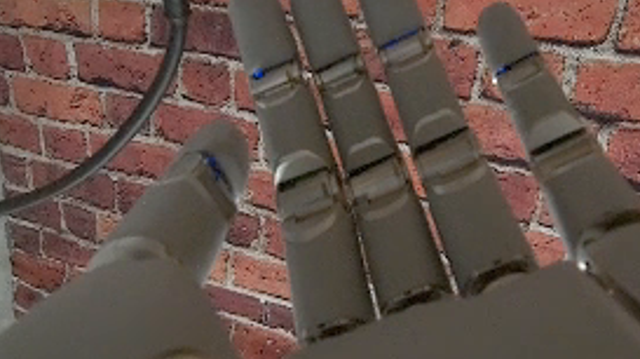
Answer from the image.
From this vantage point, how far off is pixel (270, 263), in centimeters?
It's roughly 82.1 centimeters from the lens.
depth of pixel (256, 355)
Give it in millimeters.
897 millimeters.
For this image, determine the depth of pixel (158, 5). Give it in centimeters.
The depth is 76.0 centimeters.
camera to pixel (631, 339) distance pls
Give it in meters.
I'd say 0.059 meters.
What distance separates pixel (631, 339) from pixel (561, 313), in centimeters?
approx 0.8 centimeters
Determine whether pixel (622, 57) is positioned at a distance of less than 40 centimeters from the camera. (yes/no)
no
